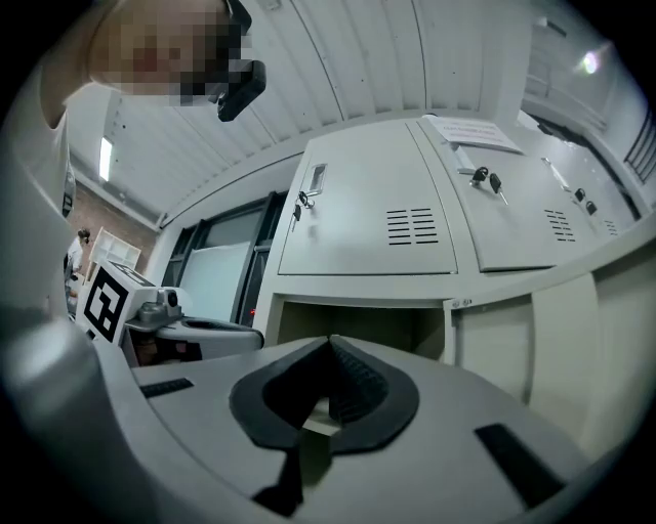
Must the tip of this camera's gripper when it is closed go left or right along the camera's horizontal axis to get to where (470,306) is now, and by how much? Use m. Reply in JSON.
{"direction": "right", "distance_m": 0.144}

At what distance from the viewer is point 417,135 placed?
10.31 inches

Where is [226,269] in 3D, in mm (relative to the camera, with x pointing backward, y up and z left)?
(-1468, -96, 1109)

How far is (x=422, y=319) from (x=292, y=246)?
13.94 inches

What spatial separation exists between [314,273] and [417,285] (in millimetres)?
140

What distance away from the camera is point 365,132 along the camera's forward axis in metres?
0.329

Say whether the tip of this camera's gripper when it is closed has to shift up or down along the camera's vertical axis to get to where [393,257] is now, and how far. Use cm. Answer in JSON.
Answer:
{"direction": "up", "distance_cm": 5.7}

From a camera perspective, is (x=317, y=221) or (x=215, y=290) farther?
(x=215, y=290)

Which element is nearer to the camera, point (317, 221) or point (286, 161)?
point (317, 221)

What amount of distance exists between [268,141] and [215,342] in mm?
1817

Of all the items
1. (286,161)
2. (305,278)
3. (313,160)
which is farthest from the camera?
(286,161)

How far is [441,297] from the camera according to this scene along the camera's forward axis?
0.154m

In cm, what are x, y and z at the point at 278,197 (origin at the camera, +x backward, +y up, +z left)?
(-159.0, 70.5, 57.1)

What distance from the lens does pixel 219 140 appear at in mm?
1230

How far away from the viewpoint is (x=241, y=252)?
58.06 inches

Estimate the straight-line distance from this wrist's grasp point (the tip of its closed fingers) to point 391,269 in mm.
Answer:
125

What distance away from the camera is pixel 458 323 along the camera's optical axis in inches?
5.22

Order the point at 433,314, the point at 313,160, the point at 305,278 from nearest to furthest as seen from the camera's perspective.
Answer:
the point at 305,278 → the point at 433,314 → the point at 313,160

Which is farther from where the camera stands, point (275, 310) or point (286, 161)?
point (286, 161)

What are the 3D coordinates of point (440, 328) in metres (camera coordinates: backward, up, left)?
(-0.210, -0.111, -0.180)

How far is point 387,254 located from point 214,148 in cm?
222.2

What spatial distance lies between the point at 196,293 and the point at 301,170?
6.924ft

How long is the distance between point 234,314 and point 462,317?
1403 mm

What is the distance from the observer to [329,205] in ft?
0.875

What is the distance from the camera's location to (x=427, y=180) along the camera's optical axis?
21.4 cm

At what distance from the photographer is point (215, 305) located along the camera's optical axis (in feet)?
4.338

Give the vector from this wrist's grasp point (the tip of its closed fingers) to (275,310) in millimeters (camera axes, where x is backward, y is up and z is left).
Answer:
(-127, -27, 81)
